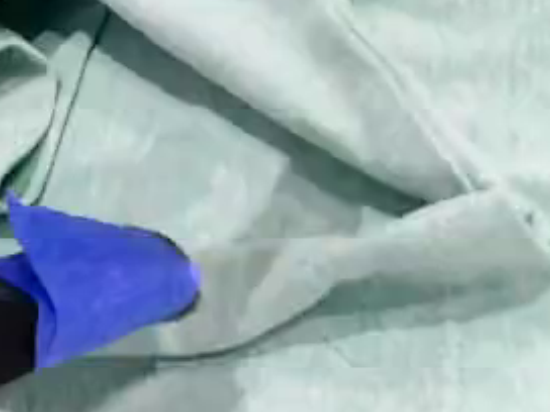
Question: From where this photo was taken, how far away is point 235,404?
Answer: Approx. 15.0 centimetres.

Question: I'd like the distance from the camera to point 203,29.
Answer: Approx. 16.5 centimetres.

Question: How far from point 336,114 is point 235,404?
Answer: Approx. 5.9 centimetres.

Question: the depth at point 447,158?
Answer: Approx. 13.9 centimetres.

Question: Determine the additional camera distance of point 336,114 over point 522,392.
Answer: Approx. 2.3 centimetres.

